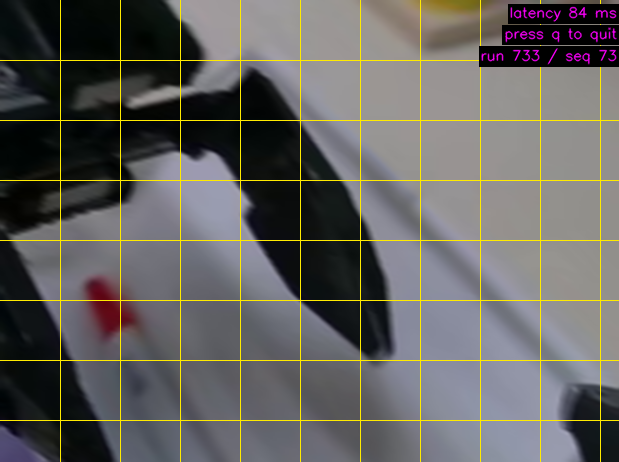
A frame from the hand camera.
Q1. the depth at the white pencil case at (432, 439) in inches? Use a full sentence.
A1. Looking through the camera, the white pencil case at (432, 439) is about 9.9 in away.

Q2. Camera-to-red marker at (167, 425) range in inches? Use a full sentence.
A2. Along the camera's viewing axis, the red marker at (167, 425) is 11.6 in out.

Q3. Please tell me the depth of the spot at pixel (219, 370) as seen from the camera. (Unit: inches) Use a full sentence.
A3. The distance between the lens and the spot at pixel (219, 370) is 12.0 in.

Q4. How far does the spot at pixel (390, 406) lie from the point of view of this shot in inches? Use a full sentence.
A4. The distance between the camera and the spot at pixel (390, 406) comes out to 10.3 in.

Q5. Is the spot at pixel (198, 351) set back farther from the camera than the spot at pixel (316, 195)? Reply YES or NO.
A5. YES

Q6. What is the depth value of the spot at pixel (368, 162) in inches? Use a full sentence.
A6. Relative to the camera, the spot at pixel (368, 162) sits at a depth of 11.6 in.

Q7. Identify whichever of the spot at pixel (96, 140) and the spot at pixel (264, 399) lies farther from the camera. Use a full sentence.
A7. Between the spot at pixel (96, 140) and the spot at pixel (264, 399), the one lying at greater depth is the spot at pixel (264, 399).

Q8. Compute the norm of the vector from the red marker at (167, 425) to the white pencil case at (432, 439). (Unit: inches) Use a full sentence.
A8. The distance separating the red marker at (167, 425) and the white pencil case at (432, 439) is roughly 3.5 in.

